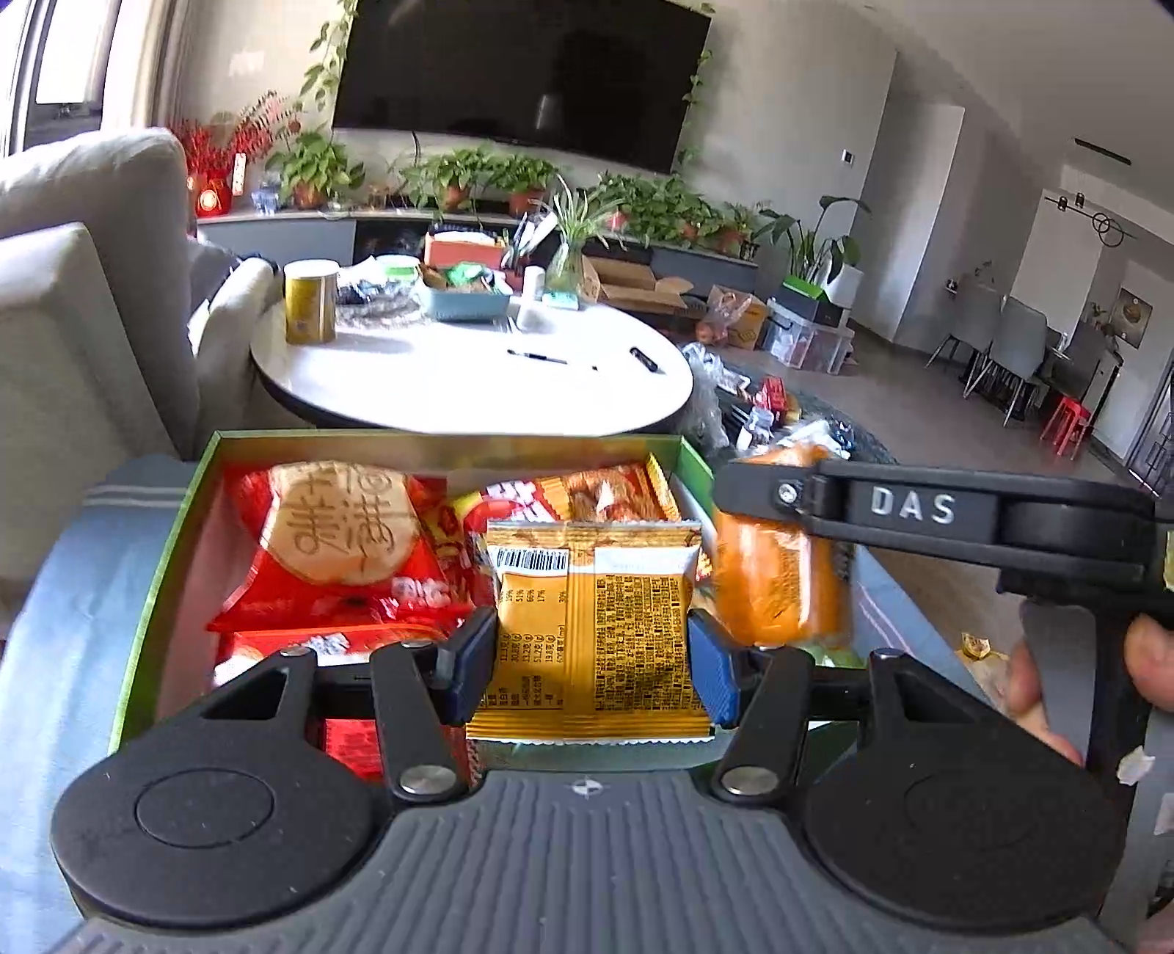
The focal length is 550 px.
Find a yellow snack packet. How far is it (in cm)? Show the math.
Pixel: (591, 630)
Edges: (589, 521), (592, 740)
Size in pixels = √((592 − 589)² + (740 − 521)²) = 219 px
Physical size ≈ 5.9 cm
Distance = focal length × physical size / size in pixels = 550 × 5.9 / 219 = 14.8 cm
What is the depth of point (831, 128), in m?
2.499
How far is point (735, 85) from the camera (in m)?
2.176
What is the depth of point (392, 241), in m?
1.950
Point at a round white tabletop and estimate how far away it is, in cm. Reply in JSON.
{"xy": [469, 382], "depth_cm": 72.3}
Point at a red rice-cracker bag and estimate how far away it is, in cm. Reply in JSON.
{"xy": [338, 535], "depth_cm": 22.0}
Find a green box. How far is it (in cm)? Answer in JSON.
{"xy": [181, 530], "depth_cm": 18.6}
